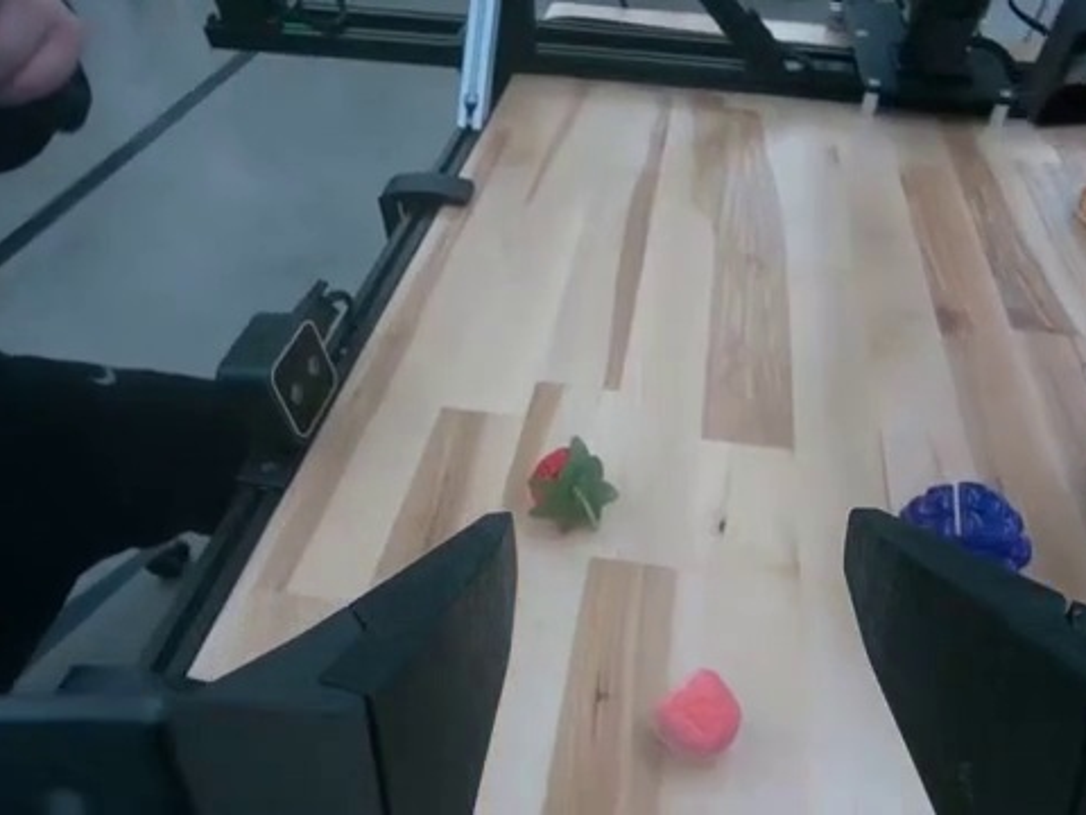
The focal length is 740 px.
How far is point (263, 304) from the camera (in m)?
1.777
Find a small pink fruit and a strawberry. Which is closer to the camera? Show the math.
Small pink fruit: at (697, 714), depth ≈ 24.7 cm
Strawberry: at (573, 490), depth ≈ 31.0 cm
Depths: 24.7 < 31.0
Closer to the camera: small pink fruit
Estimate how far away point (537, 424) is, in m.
0.368
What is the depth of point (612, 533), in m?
0.326
